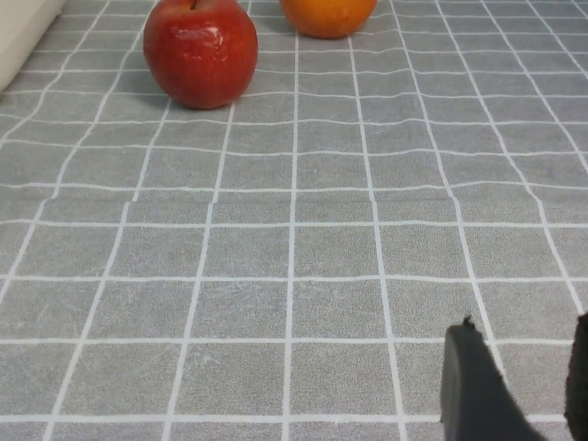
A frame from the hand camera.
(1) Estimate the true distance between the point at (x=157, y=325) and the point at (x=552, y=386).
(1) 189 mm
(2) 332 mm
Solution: 1
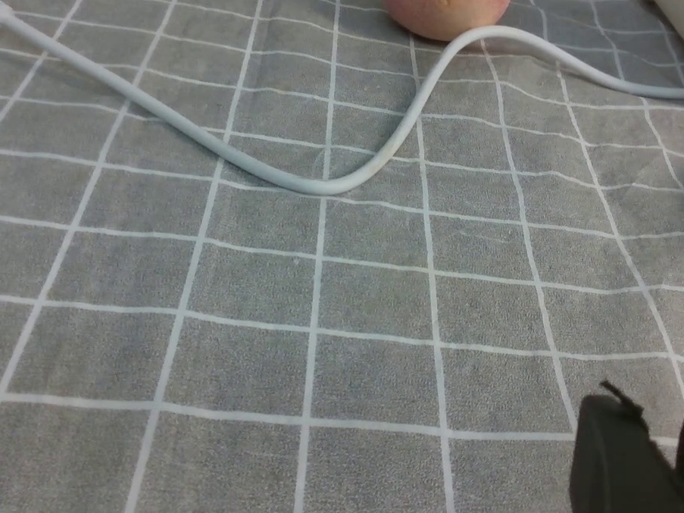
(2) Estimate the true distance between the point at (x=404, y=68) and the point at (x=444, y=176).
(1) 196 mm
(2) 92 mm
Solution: 2
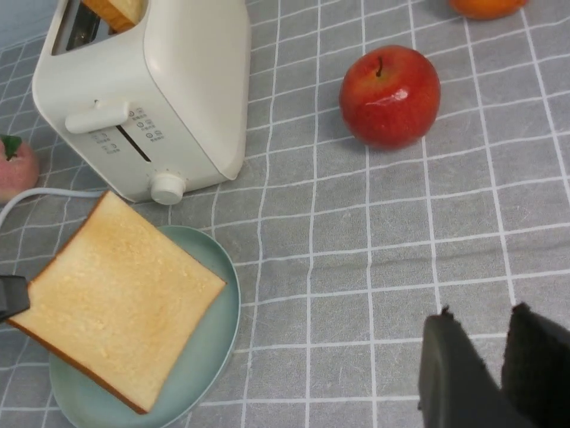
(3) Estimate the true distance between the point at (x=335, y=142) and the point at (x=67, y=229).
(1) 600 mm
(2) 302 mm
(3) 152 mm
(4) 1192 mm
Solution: 2
